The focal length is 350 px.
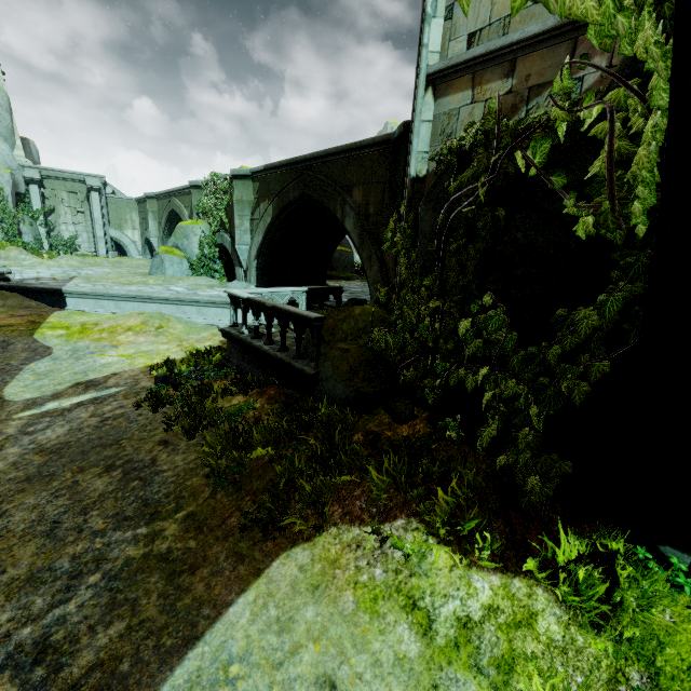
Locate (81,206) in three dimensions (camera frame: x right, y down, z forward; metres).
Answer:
(-20.12, -10.57, 26.33)

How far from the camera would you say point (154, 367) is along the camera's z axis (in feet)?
26.8

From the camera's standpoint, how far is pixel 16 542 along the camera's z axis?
3834 mm

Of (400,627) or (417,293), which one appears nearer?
(400,627)

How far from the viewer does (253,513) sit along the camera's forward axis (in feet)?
12.7

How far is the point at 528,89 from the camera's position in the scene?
14.4 ft

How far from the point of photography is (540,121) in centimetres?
374

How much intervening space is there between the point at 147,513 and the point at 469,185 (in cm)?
563

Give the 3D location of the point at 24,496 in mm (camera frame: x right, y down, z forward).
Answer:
(-4213, 1975, 4531)

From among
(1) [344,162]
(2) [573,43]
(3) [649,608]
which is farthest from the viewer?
(1) [344,162]

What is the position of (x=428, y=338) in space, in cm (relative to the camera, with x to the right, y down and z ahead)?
(117, -10, 491)

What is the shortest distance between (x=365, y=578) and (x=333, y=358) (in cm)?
330

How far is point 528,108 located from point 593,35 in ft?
9.66

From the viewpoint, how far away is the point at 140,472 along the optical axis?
191 inches

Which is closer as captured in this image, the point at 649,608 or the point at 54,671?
the point at 54,671

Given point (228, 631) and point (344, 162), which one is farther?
point (344, 162)

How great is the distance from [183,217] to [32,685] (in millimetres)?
22251

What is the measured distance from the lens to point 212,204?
17.5 metres

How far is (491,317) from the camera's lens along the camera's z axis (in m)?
3.74

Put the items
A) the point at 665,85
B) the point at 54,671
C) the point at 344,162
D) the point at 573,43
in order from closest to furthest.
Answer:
1. the point at 665,85
2. the point at 54,671
3. the point at 573,43
4. the point at 344,162

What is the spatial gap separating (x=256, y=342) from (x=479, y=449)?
511 cm

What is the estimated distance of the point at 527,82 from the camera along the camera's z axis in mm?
4383

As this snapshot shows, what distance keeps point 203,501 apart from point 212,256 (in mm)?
15809
